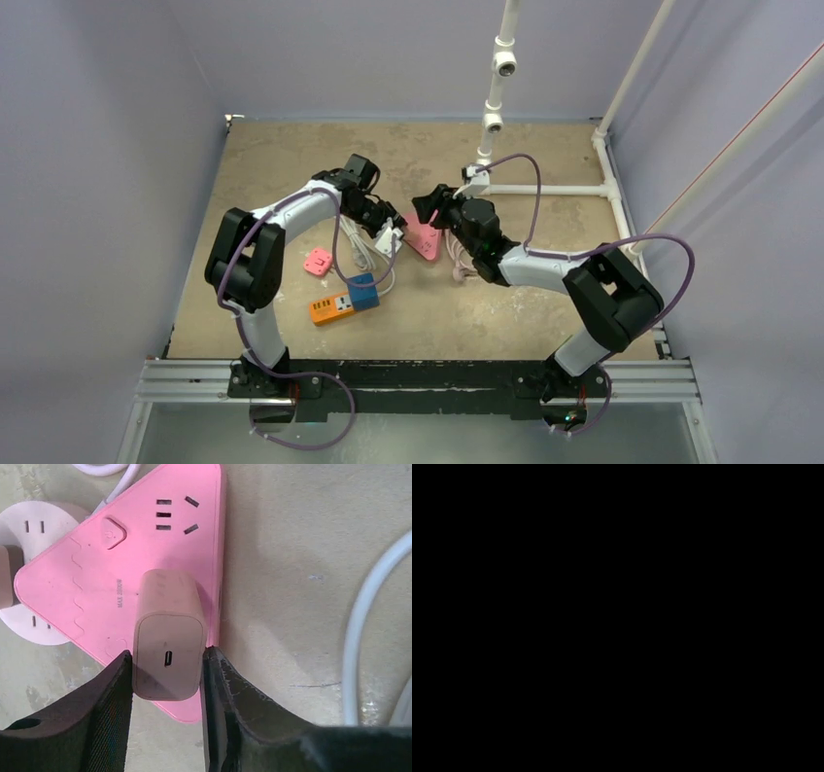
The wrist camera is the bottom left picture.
Input: How wide does the hand have to open to take the plug at (167, 636), in mm? Answer in JSON.
Output: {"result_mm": 27}
Input: The plug at (167, 636), length end to end, in mm? Answer in JSON.
Output: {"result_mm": 59}
Input: Which object lies further away from the lens, the pink triangular power strip at (151, 556) or the round pale pink socket hub at (35, 533)? Answer in JSON.
Output: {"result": "round pale pink socket hub"}
